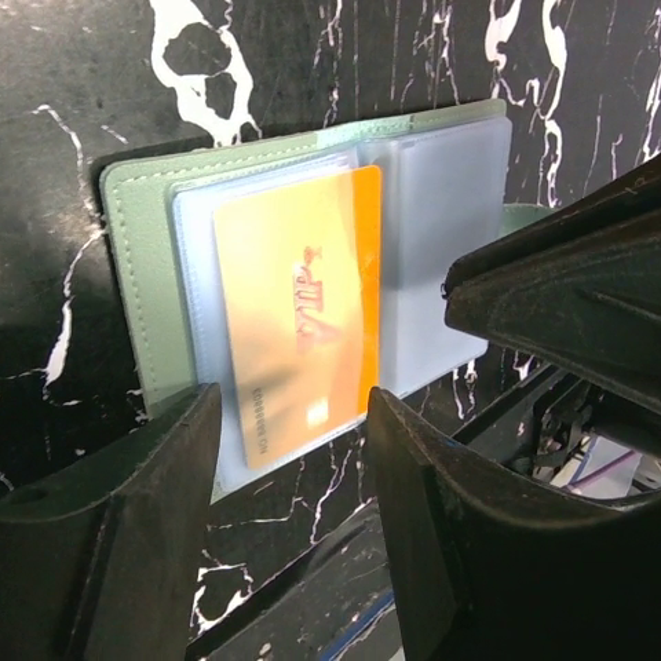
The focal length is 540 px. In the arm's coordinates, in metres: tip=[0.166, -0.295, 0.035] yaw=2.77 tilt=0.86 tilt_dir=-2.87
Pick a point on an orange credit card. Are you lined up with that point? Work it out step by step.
Orange credit card: pixel (300, 244)
Where the gripper would land if lowered vertically: (261, 384)
Error right in the image ≈ 0.014 m
Error up in the image ≈ 0.040 m
Image right, in the arm's axes = (cos(yaw), sin(yaw)) = (cos(2.77), sin(2.77)) = (-0.932, 0.363)
Image up, in the arm's axes = (-sin(yaw), cos(yaw)) = (-0.363, -0.932)
Move = error right * image right + error up * image up = 0.014 * (-0.932, 0.363) + 0.040 * (-0.363, -0.932) = (-0.028, -0.032) m
New position = tip + move = (0.166, -0.295) + (-0.028, -0.032) = (0.138, -0.327) m
Length of the move = sqrt((-0.028)^2 + (-0.032)^2) = 0.043 m
Lined up (within 0.02 m)? 0.043 >= 0.02, so no
